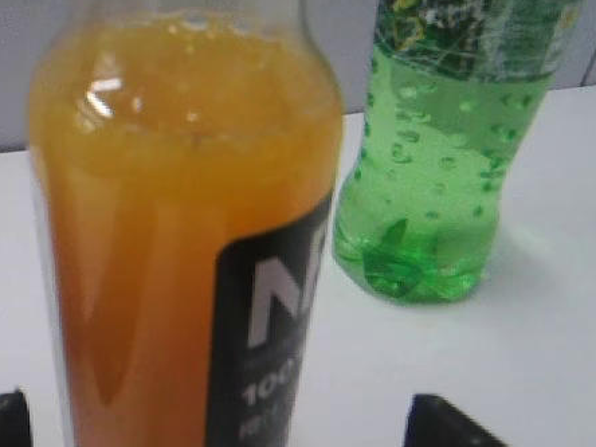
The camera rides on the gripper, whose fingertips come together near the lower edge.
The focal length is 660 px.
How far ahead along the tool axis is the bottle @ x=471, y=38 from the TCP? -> 0.11m in the pointing direction.
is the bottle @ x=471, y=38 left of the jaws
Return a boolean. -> false
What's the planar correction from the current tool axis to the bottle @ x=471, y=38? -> It's 0.08m right and 0.07m up.
